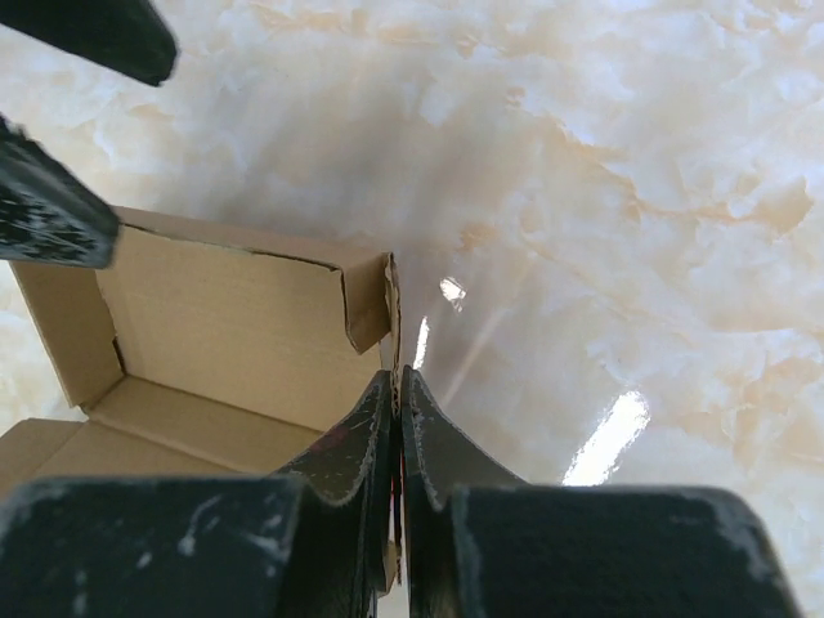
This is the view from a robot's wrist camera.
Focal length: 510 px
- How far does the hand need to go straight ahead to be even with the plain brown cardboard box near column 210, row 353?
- 33 mm
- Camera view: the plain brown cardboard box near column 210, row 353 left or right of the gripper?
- left
